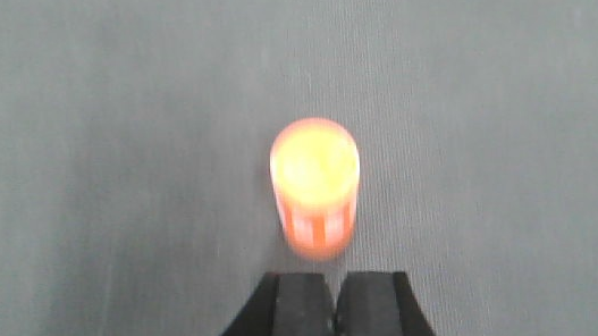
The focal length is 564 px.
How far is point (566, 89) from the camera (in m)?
0.389
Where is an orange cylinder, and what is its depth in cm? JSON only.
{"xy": [313, 186], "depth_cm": 27.5}
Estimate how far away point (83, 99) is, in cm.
39.5
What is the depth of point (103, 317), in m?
0.328
